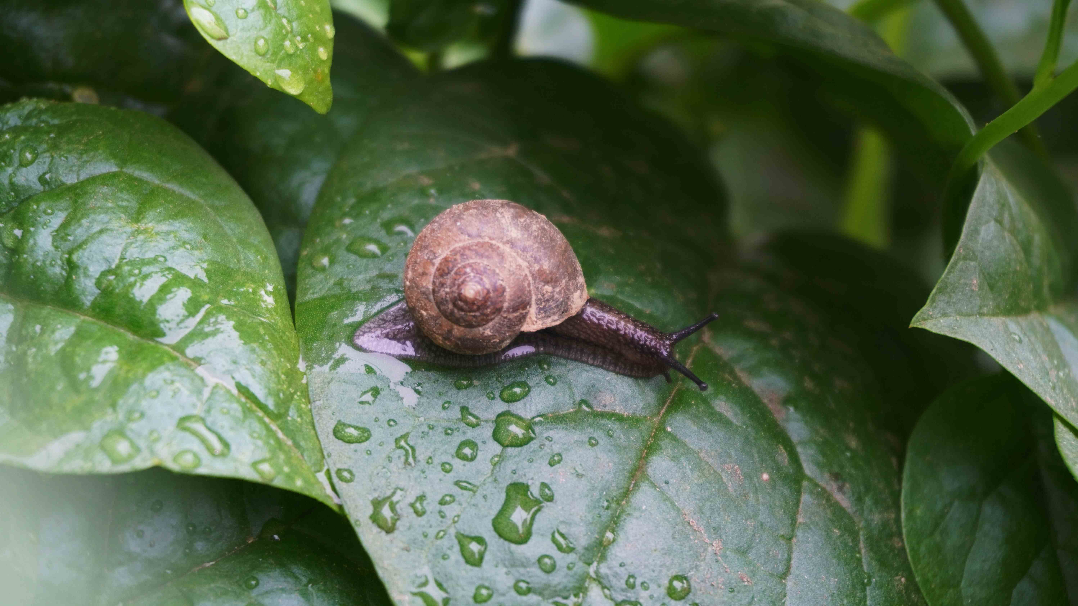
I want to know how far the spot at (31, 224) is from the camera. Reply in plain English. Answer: Close to 3 in.
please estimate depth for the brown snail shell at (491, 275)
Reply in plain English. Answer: 4 in or so.
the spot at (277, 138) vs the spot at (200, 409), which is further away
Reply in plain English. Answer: That would be the spot at (277, 138).
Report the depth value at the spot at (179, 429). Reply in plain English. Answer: It's 3 in away.
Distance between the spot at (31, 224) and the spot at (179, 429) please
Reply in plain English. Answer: About 1 in, straight-line.
